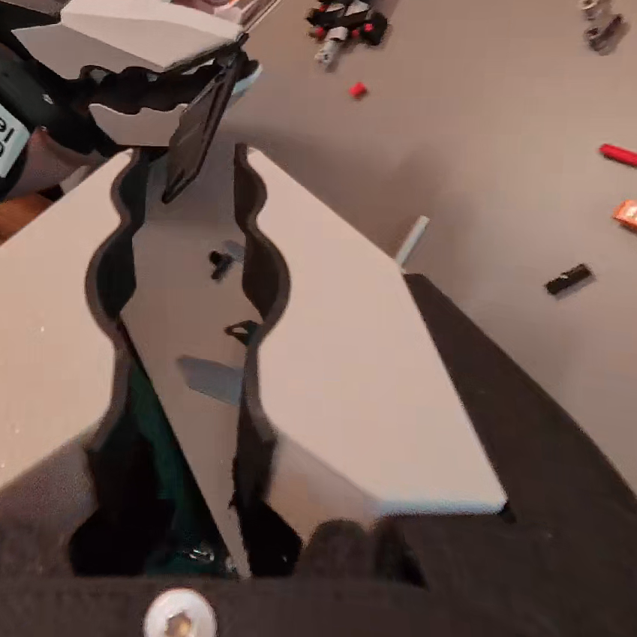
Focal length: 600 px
How far into the scene is pixel (111, 383), counting from the camera? Answer in centimeters.
7.4 centimeters, roughly.
Tell me the distance from the camera to pixel (130, 140). Answer in centimeters.
Roughly 22.8 centimeters from the viewpoint.
In this photo, does pixel (410, 566) lie less than 10 centimeters from the point the shot was taken from? Reply YES or NO.
YES
how far away is pixel (631, 289) from the camera in this shot
Answer in centimeters.
The depth is 24.4 centimeters.
I'd like the distance from the camera to pixel (33, 10). Answer in centimeters.
Estimated at 17.3 centimeters.
How long would a straight line from pixel (111, 383) to pixel (33, 10) be? Answer in centimeters.
Somewhere around 16.2 centimeters.
